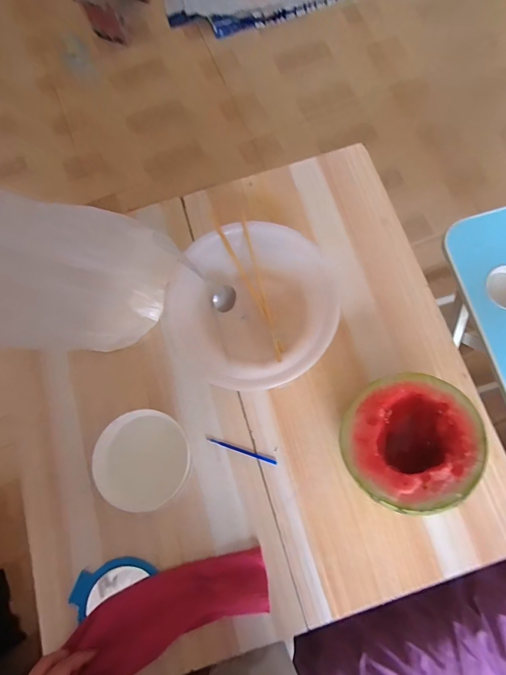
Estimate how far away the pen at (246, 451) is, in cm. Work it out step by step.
Edges: (206, 439), (277, 463)
True size across the view ≈ 11.1 cm
Apparent size = sqrt((277 - 206)^2 + (463 - 439)^2) = 75 px
Focal length ≈ 360 px
Depth = focal length * true size / apparent size = 360 * 11.1 / 75 = 53.3 cm
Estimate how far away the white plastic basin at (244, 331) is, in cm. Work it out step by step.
Edges: (165, 306), (340, 306)
True size across the view ≈ 26.5 cm
Apparent size = 340 - 165 = 175 px
Depth = focal length * true size / apparent size = 360 * 26.5 / 175 = 54.5 cm
